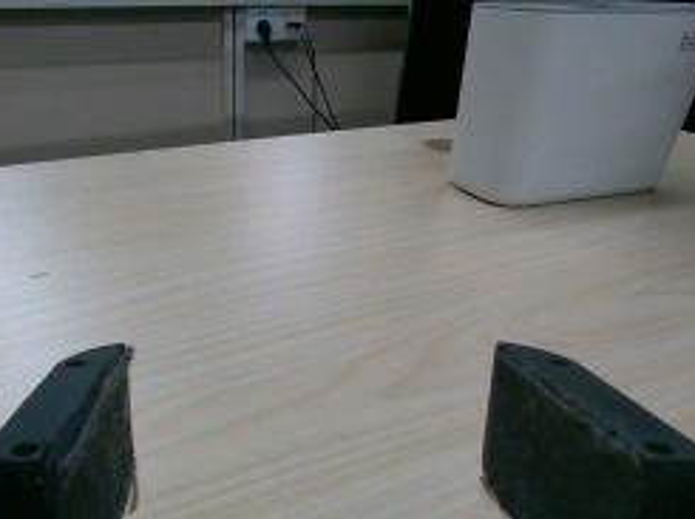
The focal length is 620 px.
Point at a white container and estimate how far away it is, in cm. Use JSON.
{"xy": [585, 72], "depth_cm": 34.3}
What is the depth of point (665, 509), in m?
0.066
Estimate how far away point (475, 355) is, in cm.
25.3
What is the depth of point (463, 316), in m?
0.283
